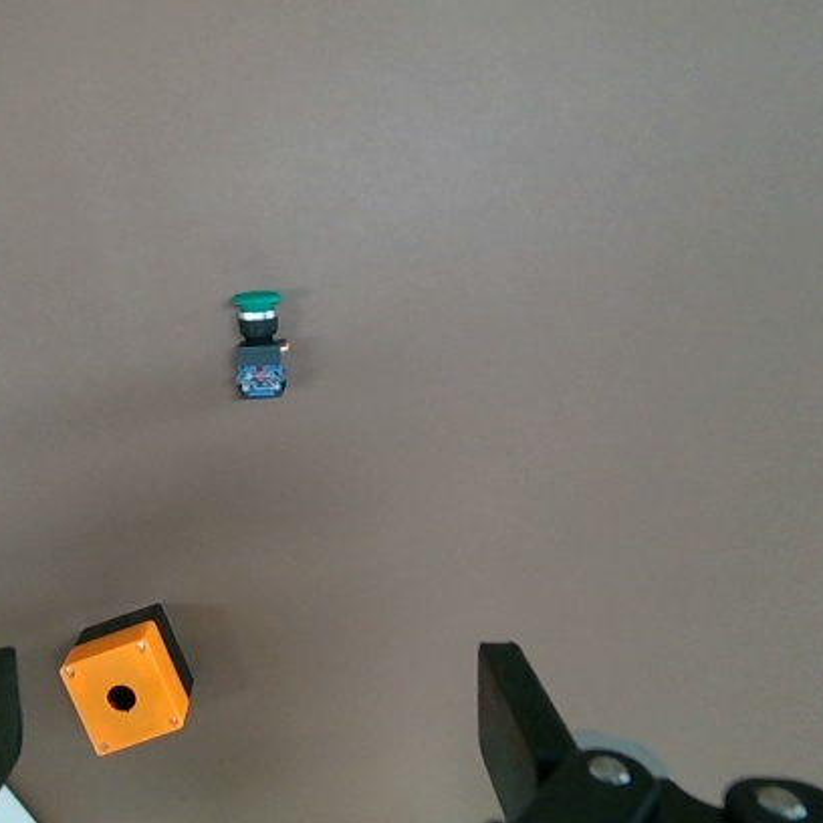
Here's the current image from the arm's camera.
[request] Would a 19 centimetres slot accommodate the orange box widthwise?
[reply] Yep.
